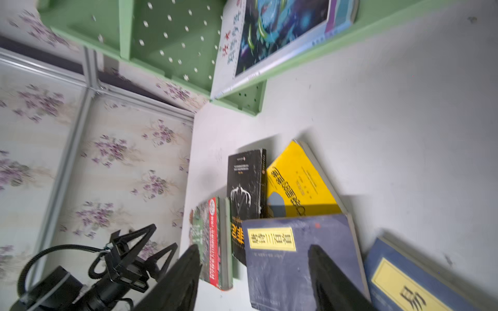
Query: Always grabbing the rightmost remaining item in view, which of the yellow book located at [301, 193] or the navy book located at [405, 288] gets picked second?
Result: The yellow book
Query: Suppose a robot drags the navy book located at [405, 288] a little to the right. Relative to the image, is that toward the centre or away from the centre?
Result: Away from the centre
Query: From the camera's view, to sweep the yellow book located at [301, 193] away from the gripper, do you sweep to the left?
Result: No
